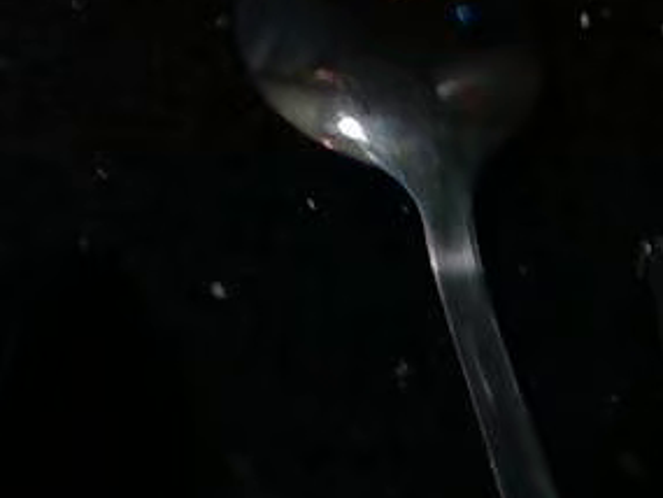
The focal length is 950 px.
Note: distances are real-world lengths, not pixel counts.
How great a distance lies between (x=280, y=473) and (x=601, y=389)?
3.7cm

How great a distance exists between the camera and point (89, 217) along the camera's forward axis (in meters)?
0.114

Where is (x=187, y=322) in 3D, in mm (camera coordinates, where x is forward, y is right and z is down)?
(109, -17, 8)

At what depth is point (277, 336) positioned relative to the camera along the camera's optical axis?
109mm

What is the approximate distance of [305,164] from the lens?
117 mm

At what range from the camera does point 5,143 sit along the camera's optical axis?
117mm

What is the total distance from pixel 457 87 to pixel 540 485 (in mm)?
47

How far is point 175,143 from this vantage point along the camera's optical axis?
11.8 centimetres

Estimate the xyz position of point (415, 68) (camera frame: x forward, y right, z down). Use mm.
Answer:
(116, 10, -23)

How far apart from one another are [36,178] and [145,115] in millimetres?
16

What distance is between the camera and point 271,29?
12.0cm

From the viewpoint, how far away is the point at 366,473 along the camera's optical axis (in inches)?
4.12

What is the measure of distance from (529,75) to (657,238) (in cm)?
2.6

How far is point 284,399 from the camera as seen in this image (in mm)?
107

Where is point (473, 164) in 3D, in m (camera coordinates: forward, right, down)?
(0.115, 0.017, -0.010)

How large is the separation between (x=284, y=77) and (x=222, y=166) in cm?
1.4

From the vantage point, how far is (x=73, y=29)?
12.4 centimetres
